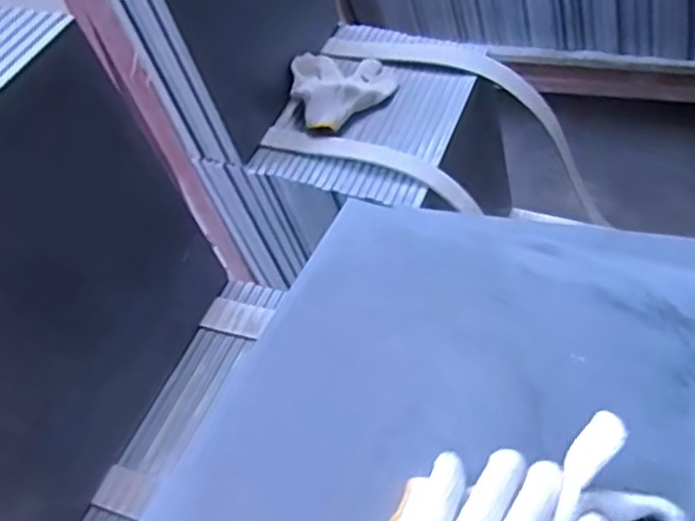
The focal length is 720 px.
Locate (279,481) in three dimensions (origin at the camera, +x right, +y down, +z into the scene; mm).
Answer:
(-43, 142, 472)

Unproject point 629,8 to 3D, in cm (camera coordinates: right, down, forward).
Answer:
(52.2, -46.7, 130.2)

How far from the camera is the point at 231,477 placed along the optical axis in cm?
47.3

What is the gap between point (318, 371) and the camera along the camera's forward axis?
1.635 feet

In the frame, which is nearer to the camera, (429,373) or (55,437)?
(429,373)

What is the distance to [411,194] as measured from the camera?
0.831 metres

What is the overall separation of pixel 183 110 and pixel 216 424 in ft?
1.533

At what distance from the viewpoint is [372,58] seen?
98.5cm

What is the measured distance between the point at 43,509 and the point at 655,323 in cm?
48.6

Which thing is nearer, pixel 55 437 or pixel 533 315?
pixel 533 315

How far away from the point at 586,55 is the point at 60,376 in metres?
1.159

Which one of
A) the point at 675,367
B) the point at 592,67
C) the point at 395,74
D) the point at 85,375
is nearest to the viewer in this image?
the point at 675,367

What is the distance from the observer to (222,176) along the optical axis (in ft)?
2.974

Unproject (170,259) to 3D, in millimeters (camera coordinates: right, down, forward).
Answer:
(-163, -1, 692)

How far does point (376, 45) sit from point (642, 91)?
70.5 centimetres

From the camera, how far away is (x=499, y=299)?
0.512 m

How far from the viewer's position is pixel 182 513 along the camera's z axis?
46.1 cm

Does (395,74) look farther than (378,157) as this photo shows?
Yes

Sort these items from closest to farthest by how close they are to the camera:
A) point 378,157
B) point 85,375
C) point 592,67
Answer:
point 85,375 → point 378,157 → point 592,67

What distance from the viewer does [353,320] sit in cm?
51.3

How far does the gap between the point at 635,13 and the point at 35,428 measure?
3.978 feet

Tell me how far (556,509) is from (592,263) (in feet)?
0.642

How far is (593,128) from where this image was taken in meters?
1.490
